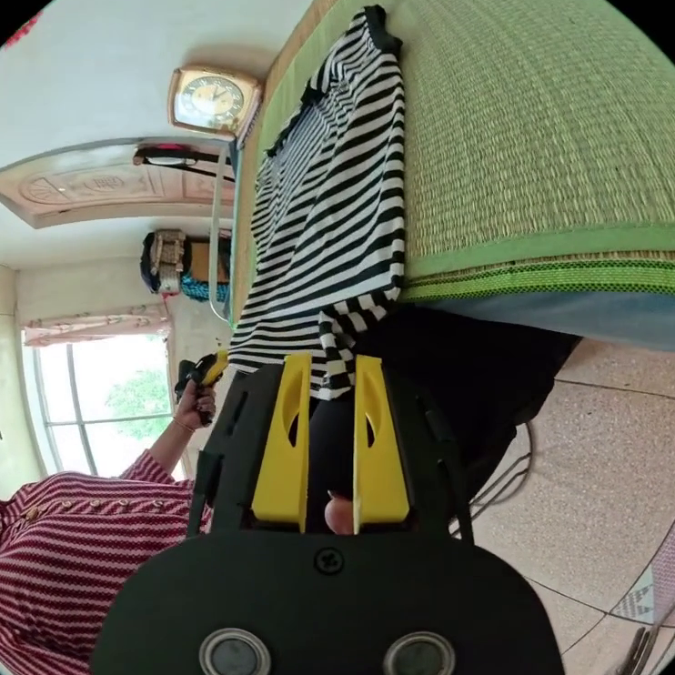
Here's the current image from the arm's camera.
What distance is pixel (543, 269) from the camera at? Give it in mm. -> Approx. 115 mm.
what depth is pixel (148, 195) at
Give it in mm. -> Approx. 1621 mm.
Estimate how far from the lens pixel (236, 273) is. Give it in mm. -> Approx. 1040 mm.
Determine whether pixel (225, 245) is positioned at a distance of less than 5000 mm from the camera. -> Yes.
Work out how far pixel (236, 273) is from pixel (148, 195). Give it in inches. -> Approx. 62.9 in.
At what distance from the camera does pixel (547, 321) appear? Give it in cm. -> Approx. 17.2 cm.
